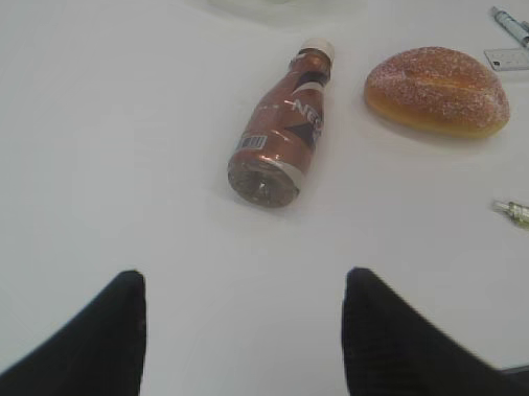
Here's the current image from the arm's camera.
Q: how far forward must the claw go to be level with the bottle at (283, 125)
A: 26.7 centimeters
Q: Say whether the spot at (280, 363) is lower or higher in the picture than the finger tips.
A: lower
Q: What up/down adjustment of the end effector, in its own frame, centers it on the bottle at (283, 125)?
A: 3.3 centimeters down
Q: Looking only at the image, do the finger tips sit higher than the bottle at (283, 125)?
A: no
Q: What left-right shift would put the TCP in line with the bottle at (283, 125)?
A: 3.2 centimeters right
